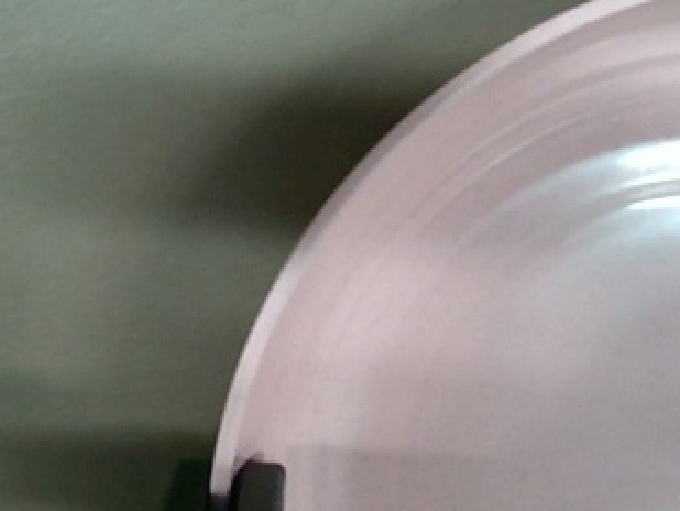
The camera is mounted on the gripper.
Prompt: From the viewpoint of this shot, is the surface at (520, 14) under 80 mm away?
Response: nope

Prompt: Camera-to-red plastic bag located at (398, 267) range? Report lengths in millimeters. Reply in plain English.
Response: I can't spot any red plastic bag.

Prompt: What's the distance to the pale pink plate located at (626, 408) from the camera position? Report lengths in millimeters. Reply in plain English.
Response: The depth of the pale pink plate located at (626, 408) is 181 mm.

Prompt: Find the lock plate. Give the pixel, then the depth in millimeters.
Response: I can't find the lock plate in this picture.

